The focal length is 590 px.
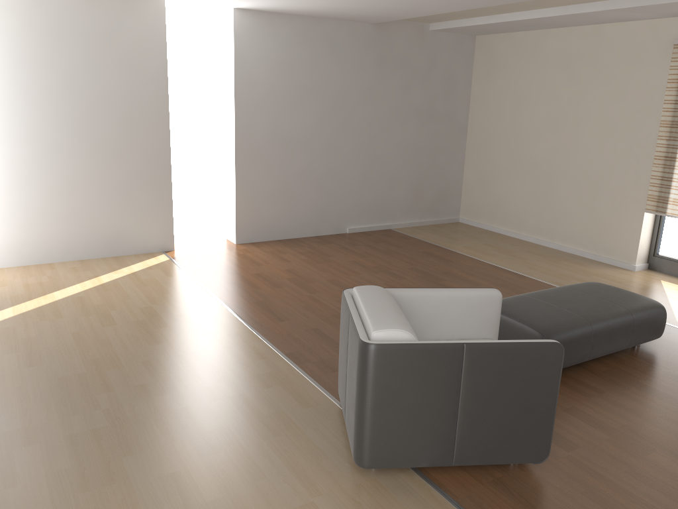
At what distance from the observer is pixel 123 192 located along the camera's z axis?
592 cm

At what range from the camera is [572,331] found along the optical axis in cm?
366

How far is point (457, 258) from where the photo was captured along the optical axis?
21.2 feet

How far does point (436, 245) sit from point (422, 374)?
4558 mm

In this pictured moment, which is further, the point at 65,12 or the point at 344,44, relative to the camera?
the point at 344,44

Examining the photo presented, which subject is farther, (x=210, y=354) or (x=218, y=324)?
(x=218, y=324)

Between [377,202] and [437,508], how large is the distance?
5398 mm

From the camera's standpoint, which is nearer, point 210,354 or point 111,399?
point 111,399

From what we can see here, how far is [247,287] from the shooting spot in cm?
522

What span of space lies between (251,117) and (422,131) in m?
2.41

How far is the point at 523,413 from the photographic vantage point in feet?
8.68

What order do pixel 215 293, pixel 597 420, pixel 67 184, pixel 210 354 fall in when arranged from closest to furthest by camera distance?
pixel 597 420, pixel 210 354, pixel 215 293, pixel 67 184

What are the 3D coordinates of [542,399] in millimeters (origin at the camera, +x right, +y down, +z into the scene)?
(915, 650, 2638)

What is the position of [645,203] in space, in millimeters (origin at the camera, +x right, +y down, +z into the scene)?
(3152, -520, 6030)

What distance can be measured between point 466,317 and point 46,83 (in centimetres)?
439

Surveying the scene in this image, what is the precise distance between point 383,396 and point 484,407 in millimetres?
468

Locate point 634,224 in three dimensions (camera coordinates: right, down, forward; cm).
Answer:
(310, -32, 616)

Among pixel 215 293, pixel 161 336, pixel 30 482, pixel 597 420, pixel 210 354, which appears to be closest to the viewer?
pixel 30 482

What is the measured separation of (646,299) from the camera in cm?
423

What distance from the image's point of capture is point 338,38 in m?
6.75

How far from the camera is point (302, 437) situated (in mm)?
2956

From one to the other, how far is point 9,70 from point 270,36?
8.39 feet

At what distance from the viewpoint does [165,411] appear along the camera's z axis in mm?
3148
